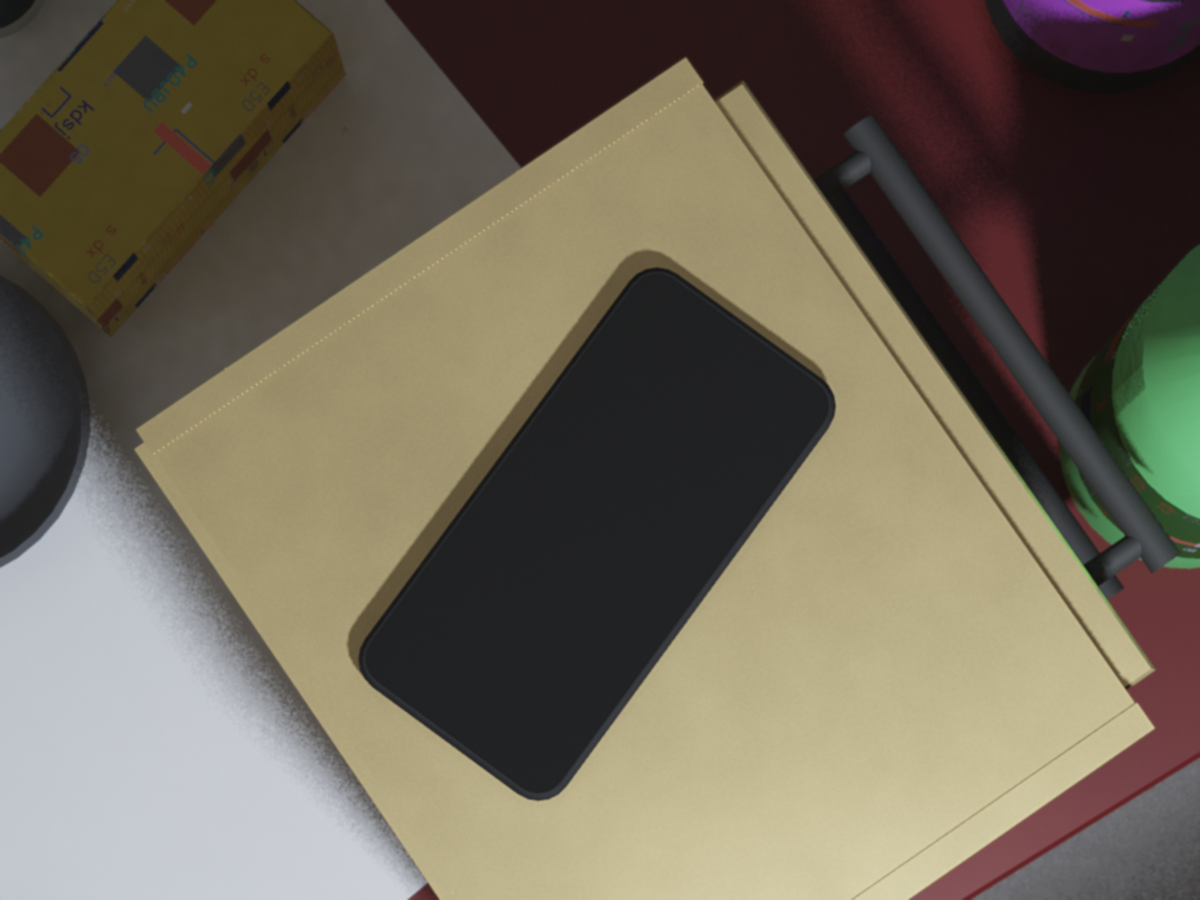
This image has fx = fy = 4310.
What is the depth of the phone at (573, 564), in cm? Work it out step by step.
Real size: about 14.6 cm
Edge pixels: (445, 740), (748, 326)
Size in the image = sqrt((748 - 445)^2 + (740 - 326)^2) = 513 px
Distance from the camera = focal length * real size / size in the image = 4310 * 14.6 / 513 = 122.7 cm
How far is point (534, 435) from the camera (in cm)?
122.3
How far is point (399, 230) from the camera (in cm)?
152.9
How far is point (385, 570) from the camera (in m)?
1.227
